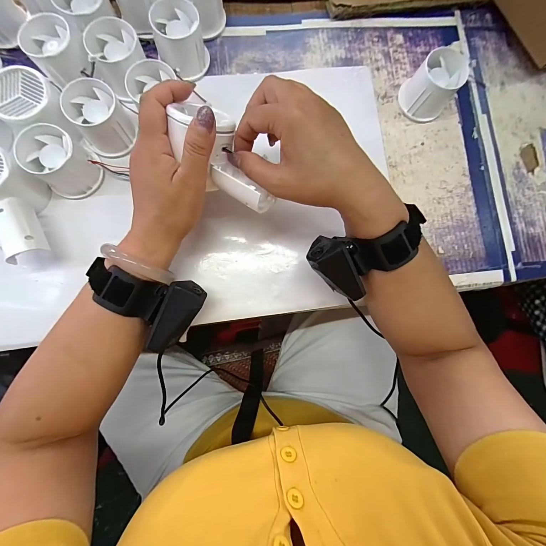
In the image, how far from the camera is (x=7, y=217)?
0.253 metres

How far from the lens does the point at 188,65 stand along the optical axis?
0.311m

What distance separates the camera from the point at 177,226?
0.773 ft

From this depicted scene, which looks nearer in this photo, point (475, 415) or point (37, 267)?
point (475, 415)

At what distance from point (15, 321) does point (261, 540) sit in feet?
1.018

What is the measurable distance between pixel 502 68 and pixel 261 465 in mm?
545

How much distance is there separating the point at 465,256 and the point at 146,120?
0.365 meters

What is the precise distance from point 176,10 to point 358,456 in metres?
0.470

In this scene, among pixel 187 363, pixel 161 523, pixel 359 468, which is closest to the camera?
pixel 161 523

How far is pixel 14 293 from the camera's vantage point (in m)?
0.286

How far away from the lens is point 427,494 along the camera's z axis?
0.194 meters

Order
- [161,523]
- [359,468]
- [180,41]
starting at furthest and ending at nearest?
[180,41], [359,468], [161,523]

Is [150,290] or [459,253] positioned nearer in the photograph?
[150,290]

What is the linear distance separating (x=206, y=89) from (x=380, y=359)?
0.424 meters

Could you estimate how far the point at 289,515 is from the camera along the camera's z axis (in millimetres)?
193

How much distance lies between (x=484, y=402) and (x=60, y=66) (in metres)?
0.501

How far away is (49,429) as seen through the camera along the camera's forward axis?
228mm

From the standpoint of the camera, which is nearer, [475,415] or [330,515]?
[330,515]

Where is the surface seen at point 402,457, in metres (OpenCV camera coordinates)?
(0.106, 0.151, 0.224)

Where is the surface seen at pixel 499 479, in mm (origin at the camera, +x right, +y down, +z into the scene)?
(156, 142, 188)

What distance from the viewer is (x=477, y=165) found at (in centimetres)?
34.5

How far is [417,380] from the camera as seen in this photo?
0.286 m

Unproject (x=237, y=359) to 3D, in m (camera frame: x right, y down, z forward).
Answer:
(-0.070, 0.172, 0.543)
